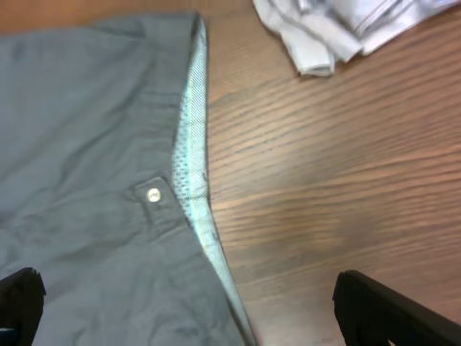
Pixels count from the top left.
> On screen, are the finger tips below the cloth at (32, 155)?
yes
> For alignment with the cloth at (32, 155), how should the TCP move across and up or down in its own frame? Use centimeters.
21.6 cm to the left and 8.5 cm down
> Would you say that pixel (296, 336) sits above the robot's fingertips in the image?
no
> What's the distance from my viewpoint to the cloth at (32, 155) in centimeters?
roughly 42.5 cm
